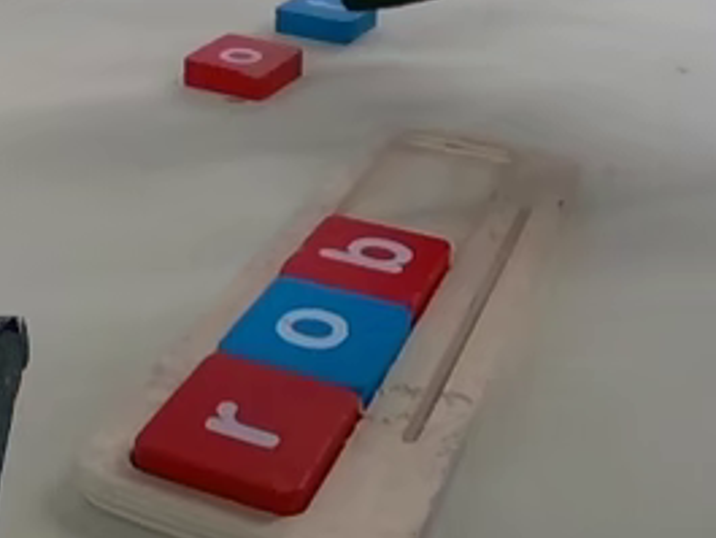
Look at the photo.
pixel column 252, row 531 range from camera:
8 in
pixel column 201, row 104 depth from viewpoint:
15 in
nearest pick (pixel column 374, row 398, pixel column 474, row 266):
pixel column 374, row 398
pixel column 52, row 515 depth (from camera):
8 in
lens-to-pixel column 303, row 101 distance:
15 in
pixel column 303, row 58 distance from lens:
16 in
